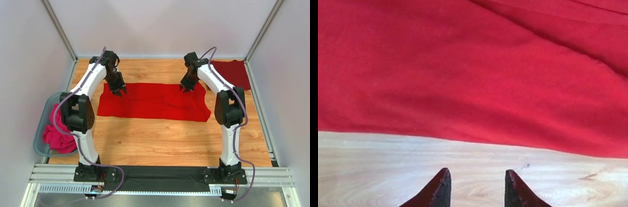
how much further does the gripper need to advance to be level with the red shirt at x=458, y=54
Approx. 108 mm

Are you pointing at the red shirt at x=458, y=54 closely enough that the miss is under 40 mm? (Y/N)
Y

